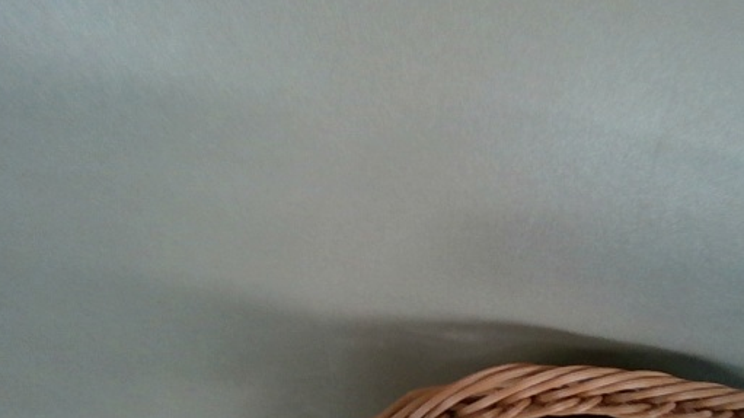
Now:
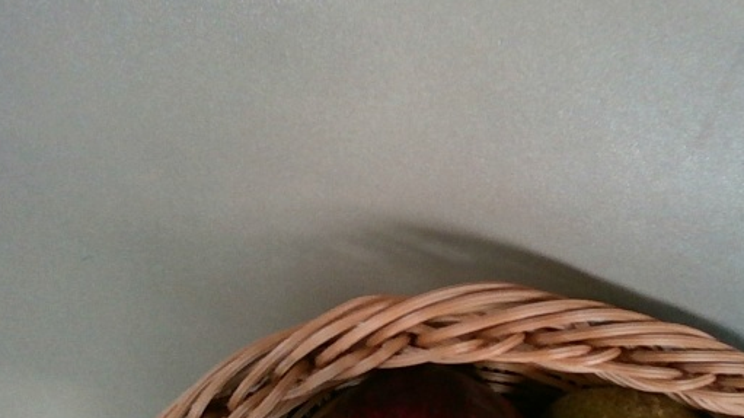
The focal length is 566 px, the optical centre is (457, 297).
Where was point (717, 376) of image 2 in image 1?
[676, 403]
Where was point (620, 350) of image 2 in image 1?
[602, 396]
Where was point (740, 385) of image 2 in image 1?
[696, 406]
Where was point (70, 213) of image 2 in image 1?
[174, 357]
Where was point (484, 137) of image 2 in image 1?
[475, 248]
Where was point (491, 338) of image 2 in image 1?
[508, 405]
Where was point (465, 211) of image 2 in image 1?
[471, 304]
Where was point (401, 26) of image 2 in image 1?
[401, 182]
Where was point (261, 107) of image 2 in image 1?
[307, 256]
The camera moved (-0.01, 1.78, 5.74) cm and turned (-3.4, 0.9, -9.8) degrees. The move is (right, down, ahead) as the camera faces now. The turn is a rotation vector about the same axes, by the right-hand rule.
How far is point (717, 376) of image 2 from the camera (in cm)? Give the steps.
Same point in image 1: (676, 403)
Lens distortion: small
Without the rotation = (676, 403) rotated by (3.4, -0.9, 9.8) degrees = (646, 402)
Shift in x = 646 - 717 = -71 px
Pixels from centre = 646 - 457 = 189 px
Depth = (focal length * move right - pixels from centre * move ahead) / shift = (566 * (-0.01) - 189 * 5.74) / (-71) = (-5.66 - 1084.86) / (-71) = -1090.52 / (-71) = 15.4 cm
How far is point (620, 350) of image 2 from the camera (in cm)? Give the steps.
Same point in image 1: (602, 396)
Lens distortion: small
Without the rotation = (602, 396) rotated by (3.4, -0.9, 9.8) degrees = (575, 384)
Shift in x = 575 - 620 = -45 px
Pixels from centre = 575 - 457 = 118 px
Depth = (focal length * move right - pixels from centre * move ahead) / shift = (566 * (-0.01) - 118 * 5.74) / (-45) = (-5.66 - 677.32) / (-45) = -682.98 / (-45) = 15.2 cm
